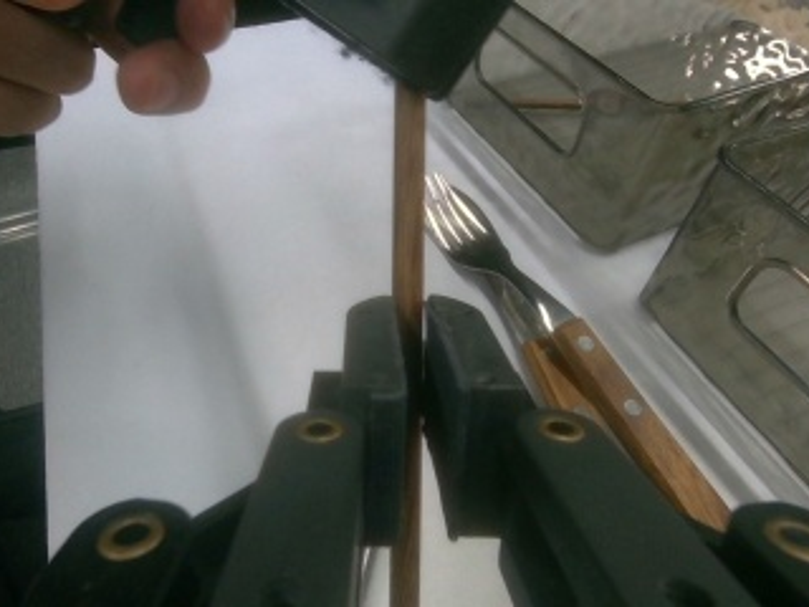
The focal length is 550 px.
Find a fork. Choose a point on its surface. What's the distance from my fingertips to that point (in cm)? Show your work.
Where the fingertips would meet: at (404, 336), depth ≈ 11.2 cm
Fork: at (587, 385), depth ≈ 19.5 cm
Ahead = object depth - fingertip depth = 19.5 - 11.2 = 8.3 cm
Right of the fingertips ≈ 7.2 cm
Down from the fingertips ≈ 2.3 cm
Distance = sqrt(ahead^2 + right^2 + down^2) = sqrt(8.3^2 + 7.2^2 + 2.3^2) = 11.2 cm
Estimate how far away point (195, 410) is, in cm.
20.6
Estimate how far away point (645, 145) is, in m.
0.209
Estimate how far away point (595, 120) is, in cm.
22.6
